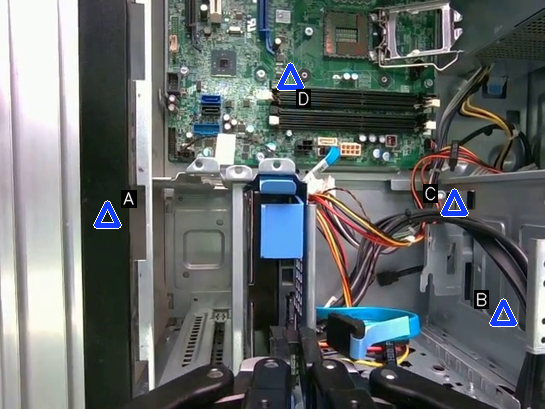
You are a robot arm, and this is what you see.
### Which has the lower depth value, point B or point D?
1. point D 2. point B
2

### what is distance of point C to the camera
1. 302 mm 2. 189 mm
1

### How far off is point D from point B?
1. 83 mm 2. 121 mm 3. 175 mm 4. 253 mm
4

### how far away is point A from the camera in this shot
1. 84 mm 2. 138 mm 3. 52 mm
2

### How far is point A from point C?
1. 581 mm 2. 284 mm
2

